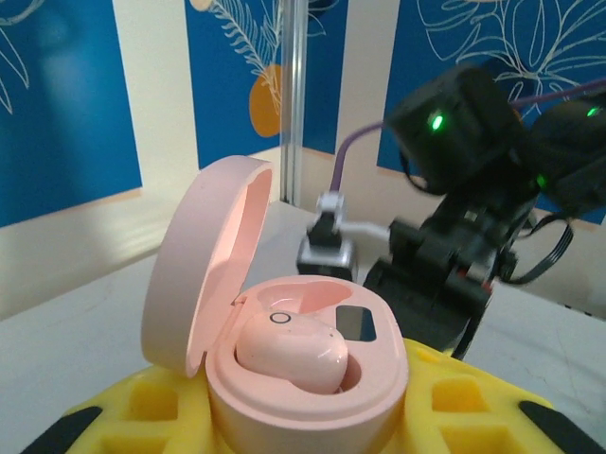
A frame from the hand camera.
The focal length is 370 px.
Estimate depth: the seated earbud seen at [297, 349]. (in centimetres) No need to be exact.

7 cm

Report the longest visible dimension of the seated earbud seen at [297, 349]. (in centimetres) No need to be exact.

2 cm

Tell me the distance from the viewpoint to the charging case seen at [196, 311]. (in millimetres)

62 mm

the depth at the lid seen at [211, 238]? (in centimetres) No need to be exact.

6 cm

